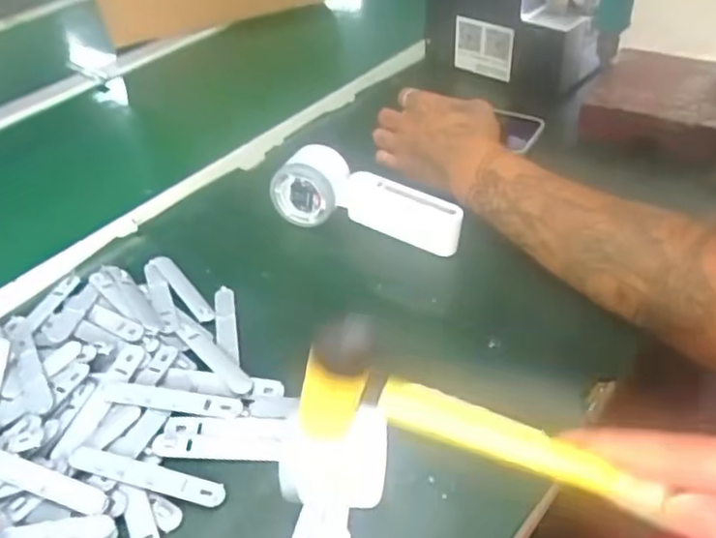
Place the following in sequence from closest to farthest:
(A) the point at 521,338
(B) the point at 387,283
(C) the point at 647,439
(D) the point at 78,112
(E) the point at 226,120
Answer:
(C) the point at 647,439 → (A) the point at 521,338 → (B) the point at 387,283 → (D) the point at 78,112 → (E) the point at 226,120

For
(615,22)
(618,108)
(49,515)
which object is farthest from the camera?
(615,22)

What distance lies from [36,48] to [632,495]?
3.638 ft

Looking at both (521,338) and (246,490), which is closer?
(246,490)

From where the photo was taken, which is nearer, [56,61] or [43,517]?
[43,517]

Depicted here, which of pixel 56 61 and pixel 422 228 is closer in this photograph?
pixel 422 228

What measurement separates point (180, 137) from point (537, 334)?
0.74m

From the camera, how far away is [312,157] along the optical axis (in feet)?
1.95

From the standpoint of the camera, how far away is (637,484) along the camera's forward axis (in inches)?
10.11

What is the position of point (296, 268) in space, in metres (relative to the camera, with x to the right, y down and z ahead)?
(-0.051, 0.000, 0.554)

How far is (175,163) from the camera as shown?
3.497 feet

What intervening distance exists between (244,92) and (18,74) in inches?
15.40

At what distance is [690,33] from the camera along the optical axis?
80.7 centimetres

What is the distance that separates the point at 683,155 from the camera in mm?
634

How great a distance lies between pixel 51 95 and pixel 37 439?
662 mm

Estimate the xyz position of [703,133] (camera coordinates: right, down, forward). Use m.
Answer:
(0.325, -0.128, 0.624)

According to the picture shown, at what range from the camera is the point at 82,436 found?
42.8cm

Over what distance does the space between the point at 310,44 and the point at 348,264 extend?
59.2cm

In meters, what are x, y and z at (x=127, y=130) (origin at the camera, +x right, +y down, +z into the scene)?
(-0.341, -0.205, 0.979)

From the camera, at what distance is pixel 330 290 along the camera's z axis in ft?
1.76

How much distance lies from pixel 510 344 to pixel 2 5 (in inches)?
49.55

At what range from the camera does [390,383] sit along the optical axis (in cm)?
26.7

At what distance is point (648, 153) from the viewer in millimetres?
643
